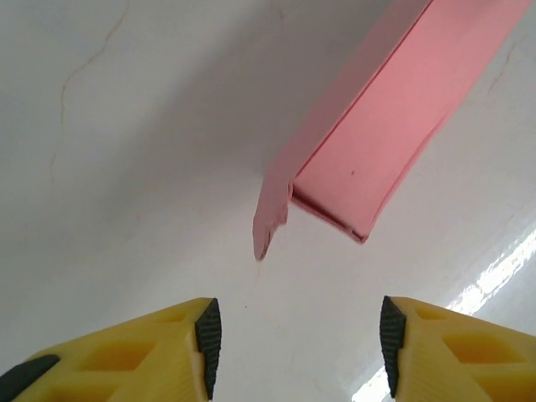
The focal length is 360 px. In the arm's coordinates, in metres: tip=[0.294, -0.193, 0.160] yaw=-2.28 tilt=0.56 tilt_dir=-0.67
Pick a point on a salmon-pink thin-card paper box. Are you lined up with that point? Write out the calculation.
Salmon-pink thin-card paper box: pixel (414, 68)
Spot straight below the gripper: (306, 258)
Error right in the picture ≈ 0.041 m
Error up in the picture ≈ 0.079 m
Picture right, in the arm's axes = (cos(yaw), sin(yaw)) = (cos(-2.28), sin(-2.28)) = (-0.651, -0.759)
Picture up, in the arm's axes = (-sin(yaw), cos(yaw)) = (0.759, -0.651)
Move = error right * picture right + error up * picture up = 0.041 * (-0.651, -0.759) + 0.079 * (0.759, -0.651) = (0.033, -0.083) m
Goal = tip + move = (0.294, -0.193) + (0.033, -0.083) = (0.327, -0.276) m
Distance to move = sqrt(0.033^2 + (-0.083)^2) = 0.089 m
Lined up (within 0.02 m)? 0.089 >= 0.02, so no
